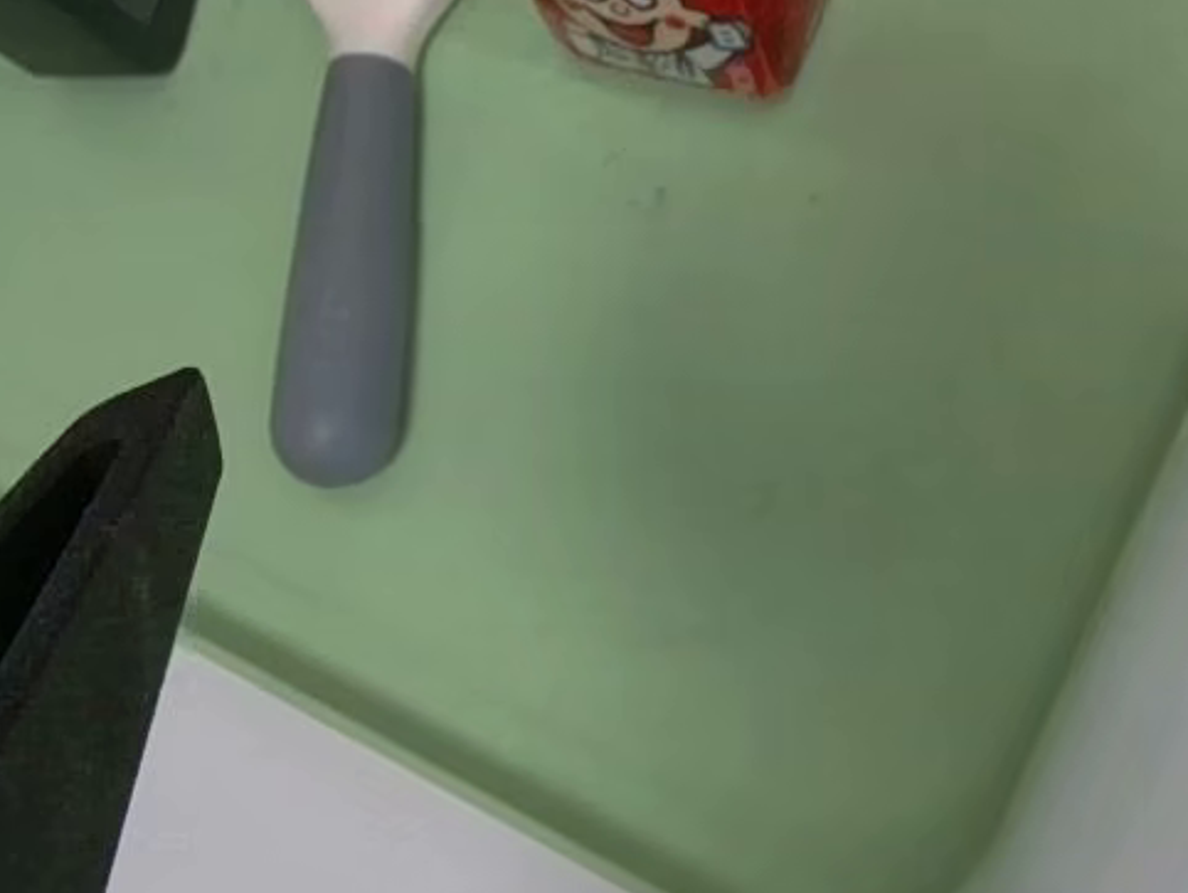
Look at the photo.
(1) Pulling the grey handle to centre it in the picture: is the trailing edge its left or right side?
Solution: Left
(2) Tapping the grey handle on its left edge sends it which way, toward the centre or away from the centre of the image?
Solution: Toward the centre
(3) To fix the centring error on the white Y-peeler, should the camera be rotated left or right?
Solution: Left
